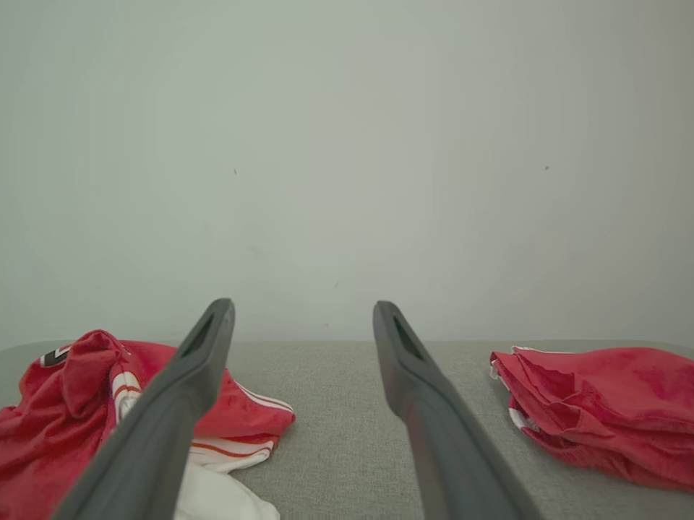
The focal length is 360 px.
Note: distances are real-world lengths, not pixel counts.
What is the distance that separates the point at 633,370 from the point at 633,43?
1.807ft

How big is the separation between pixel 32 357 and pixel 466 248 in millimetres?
738

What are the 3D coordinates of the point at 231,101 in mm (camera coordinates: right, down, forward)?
(-214, -295, 637)

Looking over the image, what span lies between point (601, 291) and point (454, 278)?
0.264 metres

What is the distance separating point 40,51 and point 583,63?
0.994m

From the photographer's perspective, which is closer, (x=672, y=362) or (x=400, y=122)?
(x=672, y=362)

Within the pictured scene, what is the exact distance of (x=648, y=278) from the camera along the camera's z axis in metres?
0.679

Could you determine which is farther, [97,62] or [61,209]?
[61,209]

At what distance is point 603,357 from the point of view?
320mm

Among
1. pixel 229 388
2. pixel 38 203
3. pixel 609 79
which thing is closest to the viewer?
pixel 229 388

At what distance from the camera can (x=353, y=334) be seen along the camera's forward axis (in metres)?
0.753

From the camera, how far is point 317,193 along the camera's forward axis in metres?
0.674

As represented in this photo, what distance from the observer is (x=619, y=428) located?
0.243 metres

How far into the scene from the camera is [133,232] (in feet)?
2.372

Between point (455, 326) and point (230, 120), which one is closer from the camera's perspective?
point (230, 120)

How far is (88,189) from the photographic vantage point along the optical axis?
0.702 metres

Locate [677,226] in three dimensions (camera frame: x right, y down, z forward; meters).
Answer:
(0.566, -0.058, 0.649)

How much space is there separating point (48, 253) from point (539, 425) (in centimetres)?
98.0

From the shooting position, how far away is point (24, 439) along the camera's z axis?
19.7cm

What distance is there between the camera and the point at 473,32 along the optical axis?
0.589 m

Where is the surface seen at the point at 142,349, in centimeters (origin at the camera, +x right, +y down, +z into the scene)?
(-16.5, 7.3, 26.9)

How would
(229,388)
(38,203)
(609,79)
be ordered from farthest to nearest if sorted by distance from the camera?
(38,203), (609,79), (229,388)

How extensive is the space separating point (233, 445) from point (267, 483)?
3.9 cm
